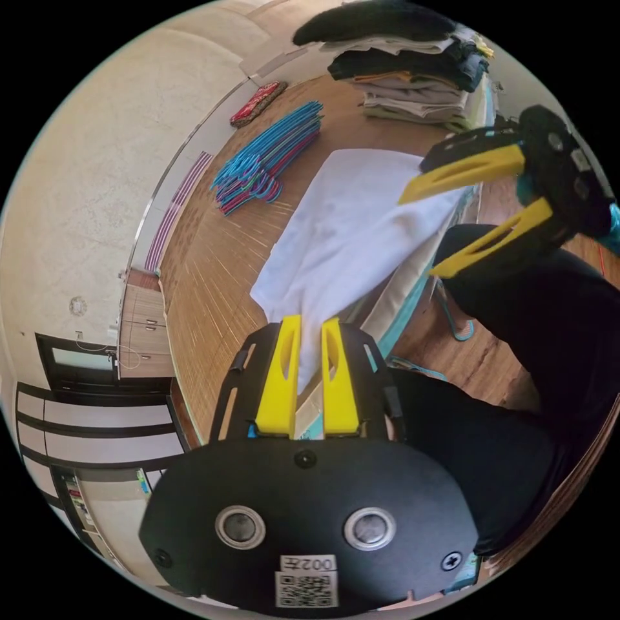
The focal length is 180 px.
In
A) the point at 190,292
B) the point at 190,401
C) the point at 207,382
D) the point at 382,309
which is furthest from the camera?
the point at 190,292

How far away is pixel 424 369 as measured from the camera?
0.715m

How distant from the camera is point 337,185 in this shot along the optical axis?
32.6cm

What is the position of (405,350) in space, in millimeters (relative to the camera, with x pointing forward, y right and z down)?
(797, 436, 166)

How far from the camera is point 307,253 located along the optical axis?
35.2 cm

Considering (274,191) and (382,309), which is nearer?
(382,309)

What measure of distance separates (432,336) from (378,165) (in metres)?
0.731

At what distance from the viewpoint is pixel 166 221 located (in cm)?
140.7

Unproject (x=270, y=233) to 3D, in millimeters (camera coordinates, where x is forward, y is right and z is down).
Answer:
(481, -123, -233)

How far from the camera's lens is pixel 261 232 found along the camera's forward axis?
50.6cm

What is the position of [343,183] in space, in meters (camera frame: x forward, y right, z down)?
(0.320, 0.063, -0.276)

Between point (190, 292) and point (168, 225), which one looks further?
point (168, 225)

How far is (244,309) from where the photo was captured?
491 millimetres

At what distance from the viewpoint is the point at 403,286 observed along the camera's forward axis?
256mm

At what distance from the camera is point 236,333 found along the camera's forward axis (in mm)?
500

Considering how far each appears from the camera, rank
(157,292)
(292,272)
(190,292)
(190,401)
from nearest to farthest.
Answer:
(292,272) → (190,401) → (190,292) → (157,292)

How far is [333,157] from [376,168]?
124 mm

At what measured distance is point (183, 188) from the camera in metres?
1.336

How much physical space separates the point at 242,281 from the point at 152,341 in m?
1.954

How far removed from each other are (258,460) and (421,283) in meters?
0.296

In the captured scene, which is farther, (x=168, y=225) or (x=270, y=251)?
(x=168, y=225)

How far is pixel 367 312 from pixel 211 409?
61.9 cm

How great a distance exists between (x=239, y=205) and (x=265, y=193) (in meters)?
0.256
